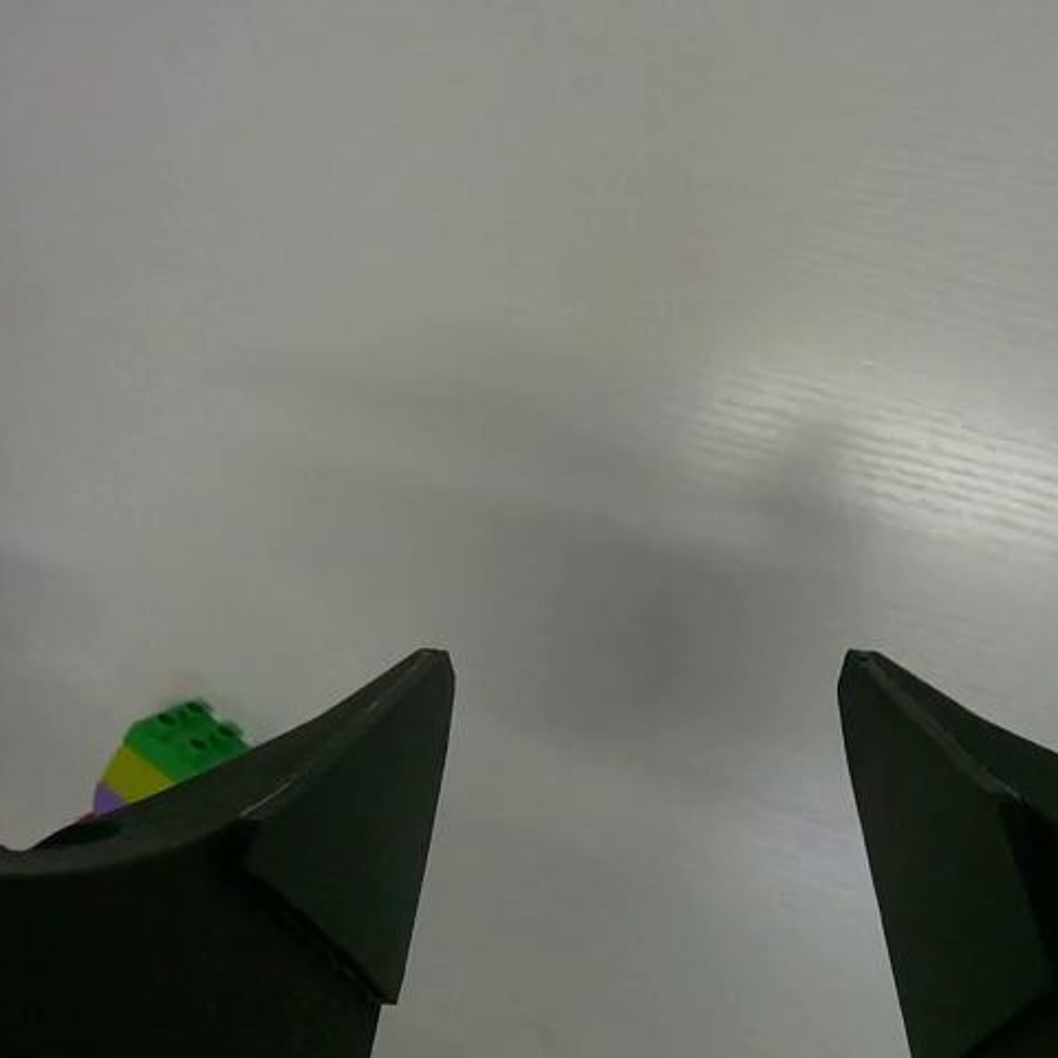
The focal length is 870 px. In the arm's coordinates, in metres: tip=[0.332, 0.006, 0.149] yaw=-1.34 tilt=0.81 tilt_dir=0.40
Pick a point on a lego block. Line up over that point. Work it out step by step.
Lego block: pixel (181, 739)
Spot straight below the gripper: (731, 571)
Offset right in the image ≈ -0.211 m
Offset up in the image ≈ -0.066 m
Image right, in the arm's axes = (cos(yaw), sin(yaw)) = (cos(-1.34), sin(-1.34)) = (0.229, -0.973)
Image up, in the arm's axes = (-sin(yaw), cos(yaw)) = (0.973, 0.229)
Move = offset right × image right + offset up × image up = -0.211 × (0.229, -0.973) + (-0.066) × (0.973, 0.229) = (-0.113, 0.190) m
Goal = tip + move = (0.332, 0.006) + (-0.113, 0.190) = (0.219, 0.196) m
Distance to move = √((-0.113)² + 0.190²) = 0.221 m
Lined up before moving (within 0.02 m)? 0.221 ≥ 0.02, so no
